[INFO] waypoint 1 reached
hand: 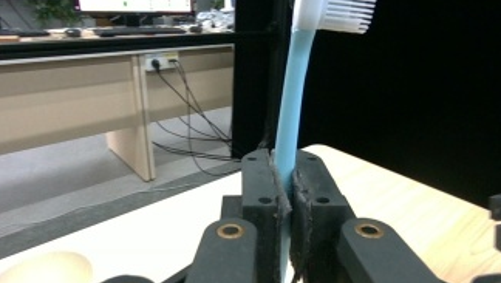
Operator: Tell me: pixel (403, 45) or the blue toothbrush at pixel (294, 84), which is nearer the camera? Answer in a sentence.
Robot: Between pixel (403, 45) and the blue toothbrush at pixel (294, 84), the one more in the foreground is the blue toothbrush at pixel (294, 84).
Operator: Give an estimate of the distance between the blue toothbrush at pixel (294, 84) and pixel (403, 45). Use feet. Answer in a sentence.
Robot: A string stretched from the blue toothbrush at pixel (294, 84) to pixel (403, 45) would measure 4.0 feet.
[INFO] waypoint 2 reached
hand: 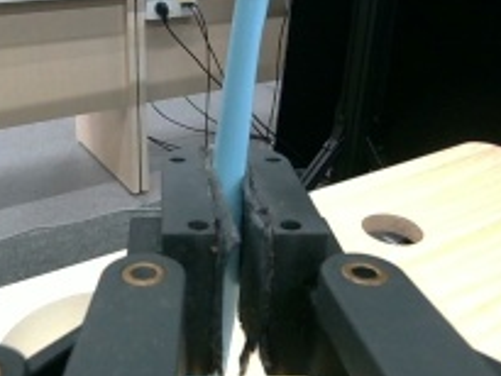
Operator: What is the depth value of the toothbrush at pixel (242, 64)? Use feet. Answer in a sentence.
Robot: The distance between the lens and the toothbrush at pixel (242, 64) is 0.3 feet.
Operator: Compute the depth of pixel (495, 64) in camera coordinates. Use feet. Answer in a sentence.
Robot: From the look of it, pixel (495, 64) is 4.1 feet from the camera.
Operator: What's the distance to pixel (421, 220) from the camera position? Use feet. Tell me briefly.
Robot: The distance from the camera to pixel (421, 220) is 1.6 feet.
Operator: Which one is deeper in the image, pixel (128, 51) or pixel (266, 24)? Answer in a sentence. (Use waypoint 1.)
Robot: Comparing pixel (128, 51) and pixel (266, 24), the more distant object is pixel (266, 24).
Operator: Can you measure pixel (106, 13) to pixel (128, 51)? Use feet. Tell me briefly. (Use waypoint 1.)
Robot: The straight-line distance between pixel (106, 13) and pixel (128, 51) is 2.8 feet.
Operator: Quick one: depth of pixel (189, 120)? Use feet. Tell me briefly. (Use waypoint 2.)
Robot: The scene depth at pixel (189, 120) is 7.6 feet.
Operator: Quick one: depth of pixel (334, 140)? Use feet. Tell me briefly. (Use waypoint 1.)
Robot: Pixel (334, 140) lies at roughly 4.7 feet from the camera.
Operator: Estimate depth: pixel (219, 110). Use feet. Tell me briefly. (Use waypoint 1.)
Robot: Pixel (219, 110) lies at roughly 6.6 feet from the camera.
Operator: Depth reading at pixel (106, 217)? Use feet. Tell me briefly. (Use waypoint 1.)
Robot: Looking through the camera, pixel (106, 217) is about 5.1 feet away.
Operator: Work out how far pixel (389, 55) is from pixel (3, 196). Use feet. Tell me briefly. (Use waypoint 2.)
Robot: The 3D distance between pixel (389, 55) and pixel (3, 196) comes to 4.4 feet.
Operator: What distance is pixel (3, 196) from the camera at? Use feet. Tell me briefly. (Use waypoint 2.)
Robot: The camera is separated from pixel (3, 196) by 5.8 feet.
